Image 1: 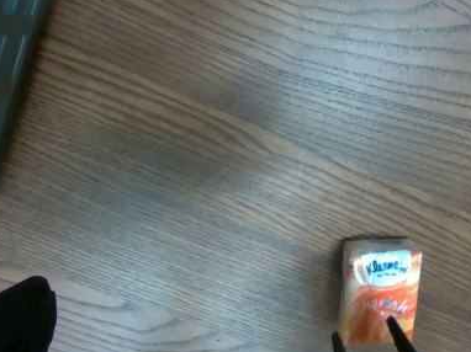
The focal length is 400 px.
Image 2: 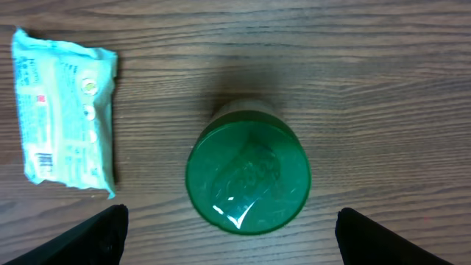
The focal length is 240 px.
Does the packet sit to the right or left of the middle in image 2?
left
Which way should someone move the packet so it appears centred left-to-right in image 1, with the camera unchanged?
left
